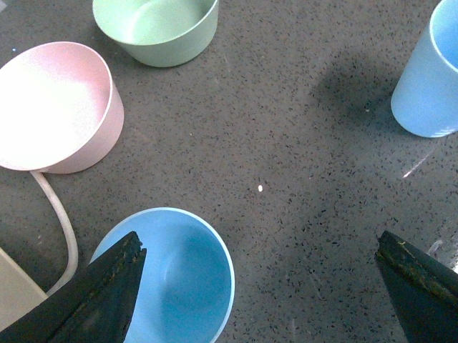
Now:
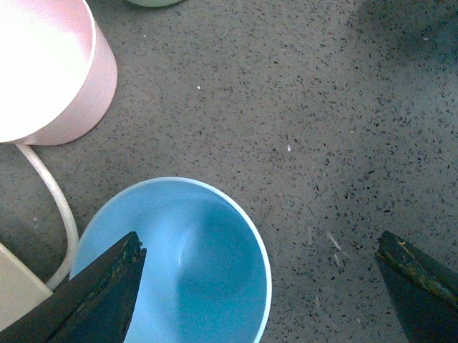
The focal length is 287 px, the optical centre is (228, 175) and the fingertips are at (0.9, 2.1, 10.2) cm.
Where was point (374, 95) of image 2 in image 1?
[328, 150]
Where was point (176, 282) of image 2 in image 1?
[161, 294]
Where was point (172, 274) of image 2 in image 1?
[158, 287]
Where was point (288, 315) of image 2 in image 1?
[253, 327]
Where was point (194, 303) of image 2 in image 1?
[174, 312]
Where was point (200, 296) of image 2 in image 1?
[180, 307]
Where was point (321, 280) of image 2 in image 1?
[281, 298]
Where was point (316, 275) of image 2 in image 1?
[277, 293]
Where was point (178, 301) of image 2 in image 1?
[162, 310]
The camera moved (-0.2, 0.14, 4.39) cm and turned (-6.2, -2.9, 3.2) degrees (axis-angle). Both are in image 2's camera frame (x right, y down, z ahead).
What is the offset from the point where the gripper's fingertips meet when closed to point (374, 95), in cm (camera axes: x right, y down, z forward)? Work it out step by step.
In image 1: (328, 150)
Lens distortion: small
Corrected for the turn = (328, 150) rotated by (6.2, 2.9, -3.2) degrees = (344, 111)
Disparity in x = 344 − 374 = -30 px
Pixels from centre = 344 − 228 = 116 px
Depth = (focal length × move right − pixels from centre × move ahead) ÷ disparity = (287 × (-0.2) − 116 × 4.39) ÷ (-30) = (-57.4 − 509.24) ÷ (-30) = -566.64 ÷ (-30) = 18.9 cm
Right of the camera ≈ 9.7 cm
Down from the camera ≈ -5.4 cm
From the fingertips = (right, down, depth) − fingertips = (9.7, -5.4, 18.9) − (0.9, 2.1, 10.2) = (8.8, -7.5, 8.7) cm
Between the fingers? no
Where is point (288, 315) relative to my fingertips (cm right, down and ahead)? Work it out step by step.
In image 1: (253, 327)
Lens distortion: small
Corrected for the turn = (253, 327) rotated by (6.2, 2.9, -3.2) degrees = (273, 288)
Disparity in y = 288 − 315 = -27 px
Pixels from centre = 288 − 175 = 113 px
Depth = (focal length × move down − pixels from centre × move ahead) ÷ disparity = (287 × 0.14 − 113 × 4.39) ÷ (-27) = (40.18 − 496.07) ÷ (-27) = -455.89 ÷ (-27) = 16.9 cm
Right of the camera = (x − centre x) × depth ÷ focal length = (288 − 228) × 16.9 ÷ 287 = 3.5 cm
Down from the camera = (y − centre y) × depth ÷ focal length = (315 − 175) × 16.9 ÷ 287 = 8.2 cm
From the fingertips = (right, down, depth) − fingertips = (3.5, 8.2, 16.9) − (0.9, 2.1, 10.2) = (2.6, 6.1, 6.7) cm
Between the fingers? no
